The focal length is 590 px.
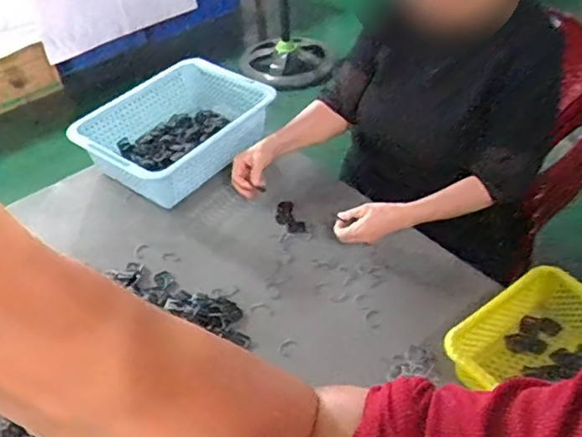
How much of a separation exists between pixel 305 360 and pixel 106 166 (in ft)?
1.996

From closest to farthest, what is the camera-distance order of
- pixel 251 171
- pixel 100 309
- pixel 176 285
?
pixel 100 309
pixel 176 285
pixel 251 171

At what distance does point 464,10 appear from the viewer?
122.8cm

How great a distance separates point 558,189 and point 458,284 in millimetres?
423

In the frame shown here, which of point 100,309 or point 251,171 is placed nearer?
point 100,309

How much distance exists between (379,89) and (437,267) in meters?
0.404

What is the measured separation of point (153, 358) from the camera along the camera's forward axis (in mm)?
200

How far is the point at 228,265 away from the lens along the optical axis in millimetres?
1090

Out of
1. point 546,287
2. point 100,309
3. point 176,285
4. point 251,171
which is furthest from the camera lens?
point 251,171

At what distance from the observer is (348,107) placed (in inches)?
51.98

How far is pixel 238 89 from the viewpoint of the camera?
4.517 ft

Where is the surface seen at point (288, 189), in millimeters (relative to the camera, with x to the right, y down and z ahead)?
(-5, -60, 1223)

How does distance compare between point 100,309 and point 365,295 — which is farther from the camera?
point 365,295

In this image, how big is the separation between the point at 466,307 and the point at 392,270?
0.481 ft

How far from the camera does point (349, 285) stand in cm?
106.1

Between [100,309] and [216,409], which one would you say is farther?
[216,409]

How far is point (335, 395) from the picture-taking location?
0.298 m

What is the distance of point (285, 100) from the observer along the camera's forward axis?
8.693 feet

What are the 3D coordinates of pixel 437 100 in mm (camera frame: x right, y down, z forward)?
(316, -254, 1259)

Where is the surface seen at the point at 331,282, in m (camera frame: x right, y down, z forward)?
(0.074, 0.117, 1.069)

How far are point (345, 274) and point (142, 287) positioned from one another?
0.370 meters

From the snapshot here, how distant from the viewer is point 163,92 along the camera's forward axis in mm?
1389

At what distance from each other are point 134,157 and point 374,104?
1.794 feet
